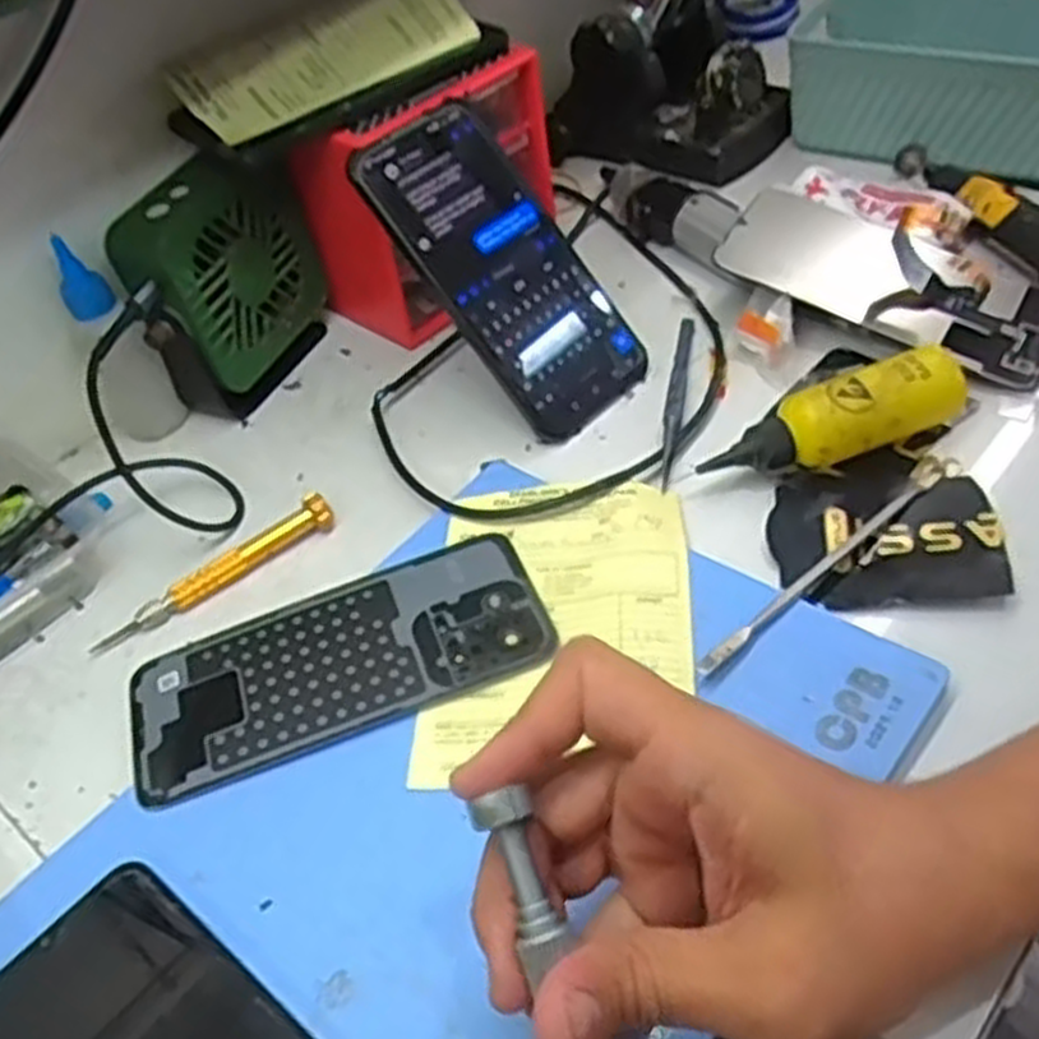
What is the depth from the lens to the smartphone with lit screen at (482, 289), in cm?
50.2
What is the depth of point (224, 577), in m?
0.452
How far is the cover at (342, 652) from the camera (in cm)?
41.2
